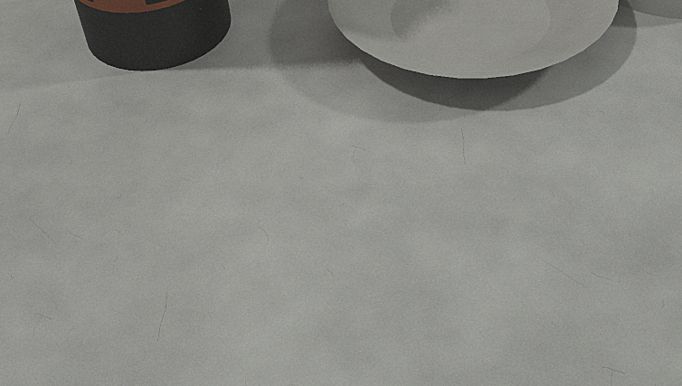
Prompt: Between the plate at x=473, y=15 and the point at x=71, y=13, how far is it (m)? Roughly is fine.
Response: 0.25 metres.

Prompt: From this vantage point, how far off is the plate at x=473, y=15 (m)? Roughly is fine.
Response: 0.56 metres.

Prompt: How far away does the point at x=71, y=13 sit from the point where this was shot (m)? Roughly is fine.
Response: 0.60 metres.

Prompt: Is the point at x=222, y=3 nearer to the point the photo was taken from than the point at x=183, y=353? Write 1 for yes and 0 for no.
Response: 0

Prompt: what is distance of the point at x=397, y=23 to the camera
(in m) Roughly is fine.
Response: 0.56 metres.

